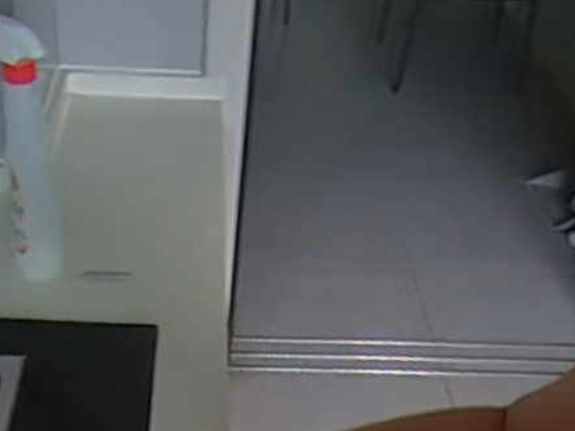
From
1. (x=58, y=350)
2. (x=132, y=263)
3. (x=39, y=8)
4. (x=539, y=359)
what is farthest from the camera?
(x=539, y=359)

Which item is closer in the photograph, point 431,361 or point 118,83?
point 118,83

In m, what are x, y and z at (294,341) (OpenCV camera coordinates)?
(0.016, 0.294, 1.912)

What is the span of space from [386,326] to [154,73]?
3.298ft

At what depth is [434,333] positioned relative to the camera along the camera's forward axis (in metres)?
2.06

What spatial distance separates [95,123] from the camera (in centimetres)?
132.3

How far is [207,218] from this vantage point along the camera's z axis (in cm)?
157.6

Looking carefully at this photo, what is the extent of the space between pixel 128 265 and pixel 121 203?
172 millimetres

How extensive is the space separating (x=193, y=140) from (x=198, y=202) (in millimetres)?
181

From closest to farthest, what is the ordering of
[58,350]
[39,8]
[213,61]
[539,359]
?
[58,350], [39,8], [213,61], [539,359]

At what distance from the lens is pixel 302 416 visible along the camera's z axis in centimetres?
194.6

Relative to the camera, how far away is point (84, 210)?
5.067ft

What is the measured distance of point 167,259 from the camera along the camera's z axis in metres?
1.66

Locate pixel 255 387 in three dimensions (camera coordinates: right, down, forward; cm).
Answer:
(-7.3, 39.5, 186.3)

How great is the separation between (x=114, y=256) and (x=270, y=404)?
535mm

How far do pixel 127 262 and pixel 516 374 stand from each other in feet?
3.23

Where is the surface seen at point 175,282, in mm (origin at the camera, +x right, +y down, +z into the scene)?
(-236, 142, 1697)

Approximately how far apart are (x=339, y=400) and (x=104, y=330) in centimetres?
118.6

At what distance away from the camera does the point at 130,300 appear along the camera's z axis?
1.70m

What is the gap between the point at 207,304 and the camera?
1737mm

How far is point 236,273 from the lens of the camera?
174.9 cm

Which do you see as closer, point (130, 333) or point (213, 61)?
point (130, 333)

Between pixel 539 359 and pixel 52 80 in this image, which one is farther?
pixel 539 359
